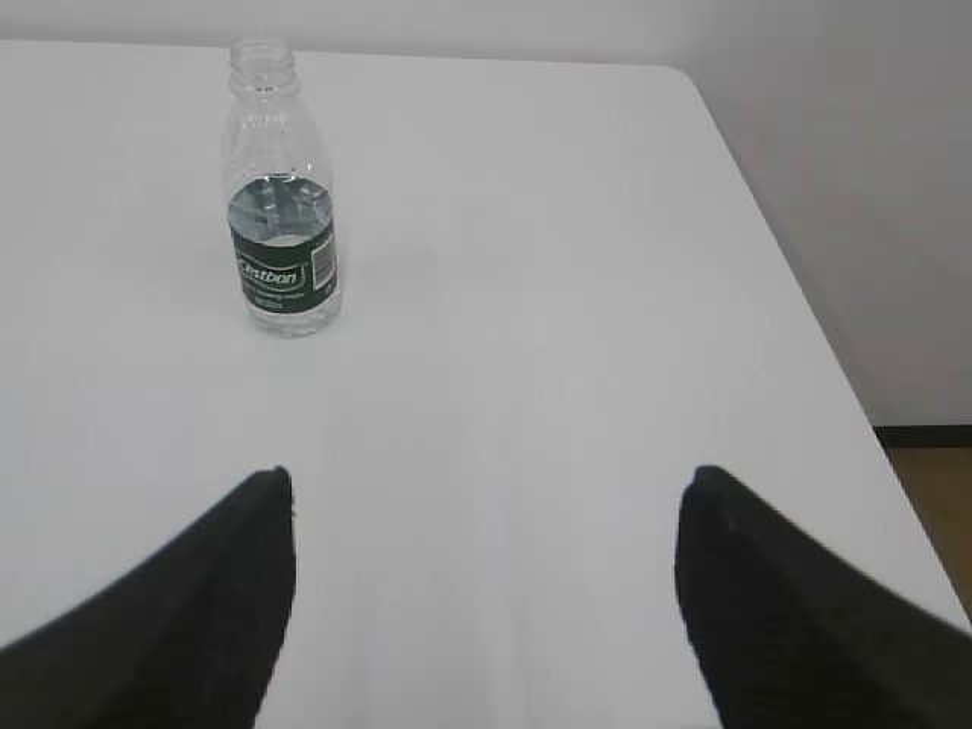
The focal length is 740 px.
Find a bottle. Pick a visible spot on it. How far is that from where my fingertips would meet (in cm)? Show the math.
Where the fingertips would meet: at (482, 494), depth ≈ 12.1 cm
Bottle: at (278, 178), depth ≈ 37.8 cm
Ahead = object depth − fingertip depth = 37.8 − 12.1 = 25.7 cm
Right of the fingertips ≈ -10.5 cm
Down from the fingertips ≈ -10.6 cm
Distance = √(ahead² + right² + down²) = √(25.7² + (-10.5)² + (-10.6)²) = 29.7 cm
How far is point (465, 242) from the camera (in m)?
0.52
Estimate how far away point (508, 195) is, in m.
0.56
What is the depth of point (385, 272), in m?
0.48
